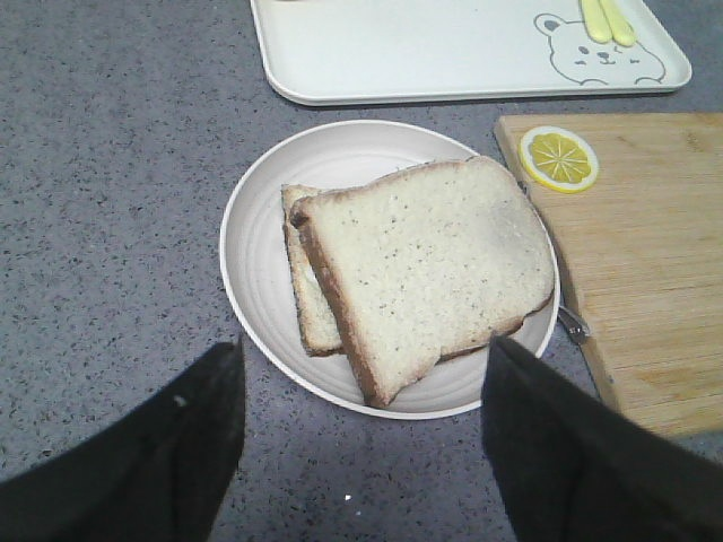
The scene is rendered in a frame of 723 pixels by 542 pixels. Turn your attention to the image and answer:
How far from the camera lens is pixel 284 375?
29.7 centimetres

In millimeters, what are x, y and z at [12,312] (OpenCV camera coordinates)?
(-180, 34, 288)

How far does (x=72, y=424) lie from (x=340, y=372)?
0.428 ft

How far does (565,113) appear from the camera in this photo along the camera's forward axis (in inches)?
17.95

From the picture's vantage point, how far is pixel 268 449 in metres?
0.275

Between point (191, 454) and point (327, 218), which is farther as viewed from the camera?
point (327, 218)

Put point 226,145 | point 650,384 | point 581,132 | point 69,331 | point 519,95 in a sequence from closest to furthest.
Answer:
point 69,331 < point 650,384 < point 226,145 < point 581,132 < point 519,95

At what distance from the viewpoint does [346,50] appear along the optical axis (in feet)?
1.465

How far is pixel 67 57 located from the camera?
0.390m

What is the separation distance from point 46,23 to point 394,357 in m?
0.350

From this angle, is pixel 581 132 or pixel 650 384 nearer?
pixel 650 384

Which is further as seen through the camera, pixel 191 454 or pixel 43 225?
pixel 43 225

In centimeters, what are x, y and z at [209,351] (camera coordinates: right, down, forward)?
(-2.9, 2.0, 10.4)

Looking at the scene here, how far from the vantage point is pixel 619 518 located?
0.226ft

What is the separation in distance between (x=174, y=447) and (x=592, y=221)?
349mm

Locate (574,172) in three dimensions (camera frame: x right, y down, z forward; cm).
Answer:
(14.9, -5.2, 39.2)

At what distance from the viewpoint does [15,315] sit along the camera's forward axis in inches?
11.32

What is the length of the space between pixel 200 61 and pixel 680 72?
1.356 feet

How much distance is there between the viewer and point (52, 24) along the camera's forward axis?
40.4 centimetres

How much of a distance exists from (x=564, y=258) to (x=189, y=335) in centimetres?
23.2

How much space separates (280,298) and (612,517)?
25.7 centimetres

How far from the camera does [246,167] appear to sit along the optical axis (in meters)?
0.366

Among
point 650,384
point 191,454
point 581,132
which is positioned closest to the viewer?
point 191,454
